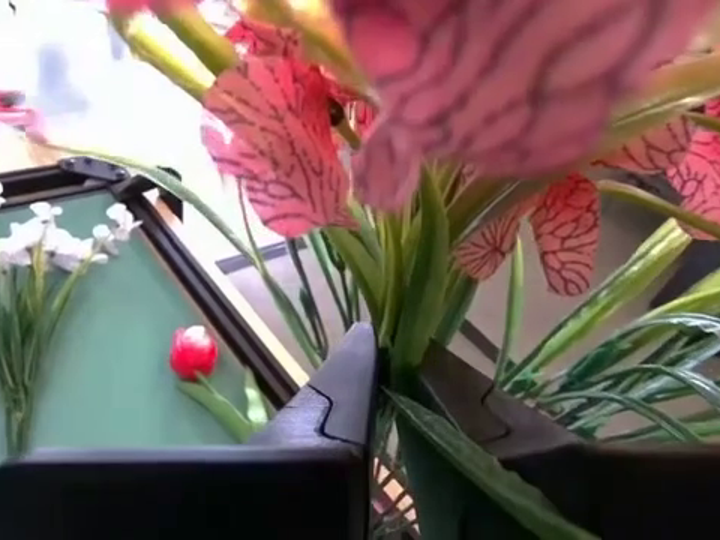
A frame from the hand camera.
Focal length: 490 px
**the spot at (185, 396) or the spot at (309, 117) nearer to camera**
spot at (309, 117)

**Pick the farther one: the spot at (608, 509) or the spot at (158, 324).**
spot at (158, 324)

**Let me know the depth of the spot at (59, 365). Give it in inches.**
14.8

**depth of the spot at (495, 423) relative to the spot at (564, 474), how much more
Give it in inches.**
0.9

